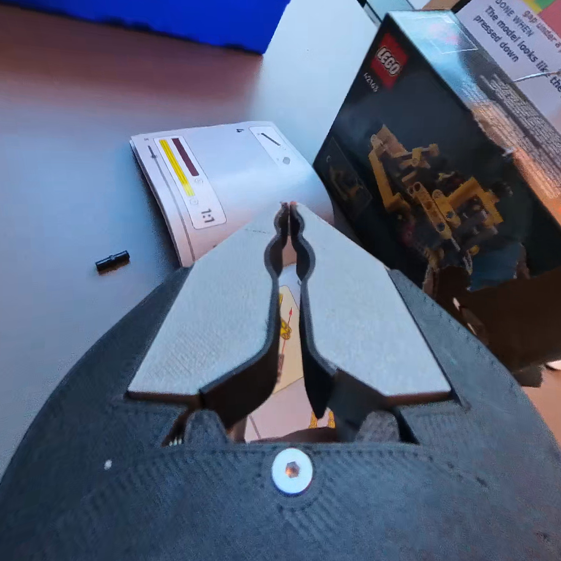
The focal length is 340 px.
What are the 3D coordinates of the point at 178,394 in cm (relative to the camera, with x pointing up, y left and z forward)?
(-2.1, 1.9, 6.8)

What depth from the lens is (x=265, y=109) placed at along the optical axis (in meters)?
0.27

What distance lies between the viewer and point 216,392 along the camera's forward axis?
0.225 feet

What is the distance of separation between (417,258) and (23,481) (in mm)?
193

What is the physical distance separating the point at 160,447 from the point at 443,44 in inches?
7.66

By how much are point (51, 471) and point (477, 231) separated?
17.1 centimetres

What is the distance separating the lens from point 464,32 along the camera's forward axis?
158 mm

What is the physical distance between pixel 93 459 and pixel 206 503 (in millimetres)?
22

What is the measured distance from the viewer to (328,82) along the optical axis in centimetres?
30.8

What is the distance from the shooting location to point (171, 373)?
0.234 feet

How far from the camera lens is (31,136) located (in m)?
0.19

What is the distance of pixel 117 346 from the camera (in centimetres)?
7.6

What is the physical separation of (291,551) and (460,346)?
0.05m

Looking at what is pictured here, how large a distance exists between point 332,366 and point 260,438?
12.2 cm

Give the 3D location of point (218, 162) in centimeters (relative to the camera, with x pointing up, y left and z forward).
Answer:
(7.2, 3.7, 19.7)

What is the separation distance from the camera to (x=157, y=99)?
9.16 inches

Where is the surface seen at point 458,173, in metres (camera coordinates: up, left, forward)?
(0.052, -0.085, 0.154)

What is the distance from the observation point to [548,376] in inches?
10.27
